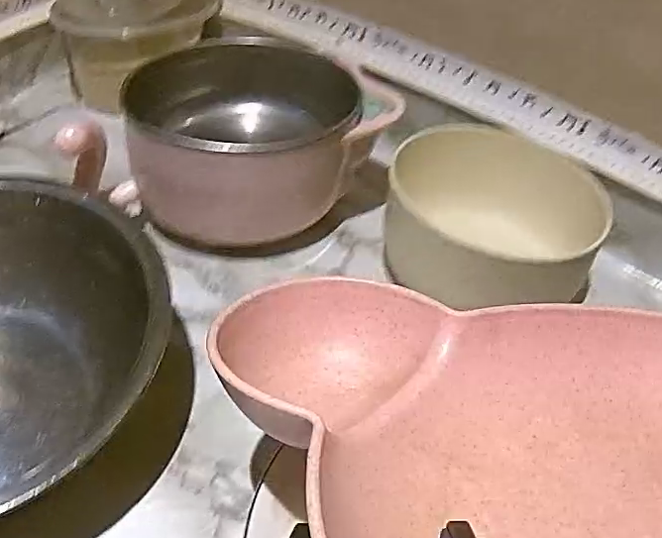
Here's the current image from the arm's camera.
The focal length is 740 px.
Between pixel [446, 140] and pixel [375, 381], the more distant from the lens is pixel [446, 140].
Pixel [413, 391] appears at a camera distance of 8 inches.
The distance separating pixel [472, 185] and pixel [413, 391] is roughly 9 inches.
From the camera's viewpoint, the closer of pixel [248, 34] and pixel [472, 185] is pixel [472, 185].
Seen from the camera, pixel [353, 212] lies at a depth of 17 inches.
